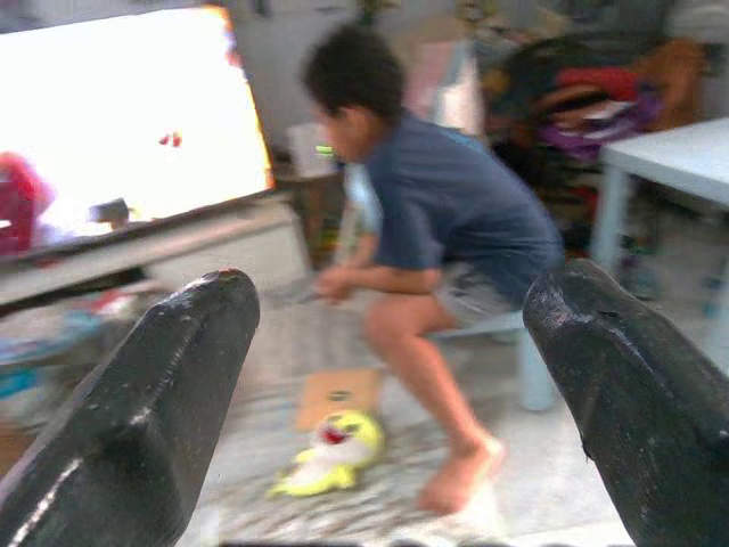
extra camera distance pixel (x=391, y=283) compared to pixel (x=50, y=432) (cm):
81.3
pixel (x=16, y=359) depth estimate (cm):
101.9
measured depth of pixel (x=442, y=258) (cm):
92.0
camera depth of pixel (x=414, y=264) (cm):
83.8
depth to pixel (x=451, y=301) (cm):
88.3
range to pixel (x=460, y=225) (cm):
87.6
Euclidean distance pixel (x=16, y=359) to pixel (x=50, y=432) (cm):
122.4
